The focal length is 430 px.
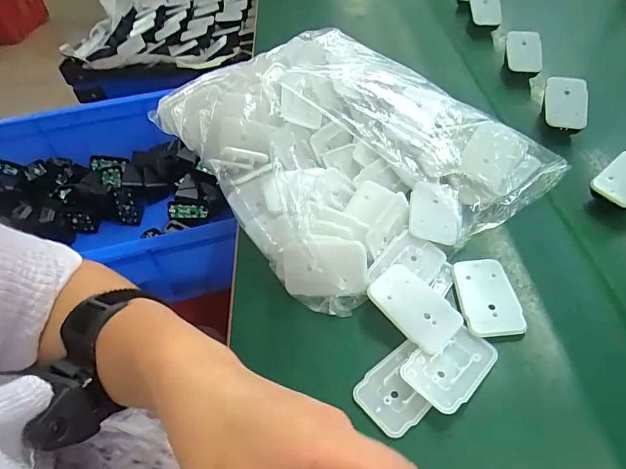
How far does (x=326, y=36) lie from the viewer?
47.6 centimetres

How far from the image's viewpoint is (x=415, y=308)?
31.4 cm

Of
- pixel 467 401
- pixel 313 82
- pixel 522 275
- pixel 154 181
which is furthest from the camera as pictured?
pixel 154 181

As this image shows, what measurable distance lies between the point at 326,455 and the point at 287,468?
0.017 meters

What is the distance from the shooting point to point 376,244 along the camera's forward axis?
0.346m

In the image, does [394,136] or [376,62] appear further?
[376,62]

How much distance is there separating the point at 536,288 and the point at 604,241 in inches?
3.59

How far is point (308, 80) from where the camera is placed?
1.413ft

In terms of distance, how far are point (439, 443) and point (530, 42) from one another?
473 millimetres

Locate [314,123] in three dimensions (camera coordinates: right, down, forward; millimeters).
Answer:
(2, -110, 418)

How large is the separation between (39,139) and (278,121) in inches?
21.88

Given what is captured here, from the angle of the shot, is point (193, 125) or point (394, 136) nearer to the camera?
point (394, 136)

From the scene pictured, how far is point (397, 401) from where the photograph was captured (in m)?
0.286

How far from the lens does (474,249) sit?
1.184 ft

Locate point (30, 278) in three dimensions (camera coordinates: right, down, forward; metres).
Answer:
(-0.172, 0.027, 0.270)

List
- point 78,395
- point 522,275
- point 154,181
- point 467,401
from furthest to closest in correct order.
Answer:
1. point 154,181
2. point 522,275
3. point 467,401
4. point 78,395

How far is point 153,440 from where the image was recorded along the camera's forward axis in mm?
373

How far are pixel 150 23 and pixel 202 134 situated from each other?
69.5 centimetres

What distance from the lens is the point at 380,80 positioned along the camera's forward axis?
1.422 ft

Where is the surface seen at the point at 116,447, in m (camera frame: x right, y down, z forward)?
(-0.152, 0.165, 0.338)

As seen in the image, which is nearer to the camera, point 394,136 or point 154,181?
point 394,136

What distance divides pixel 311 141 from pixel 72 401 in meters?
0.292

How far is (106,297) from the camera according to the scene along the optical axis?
0.903 feet
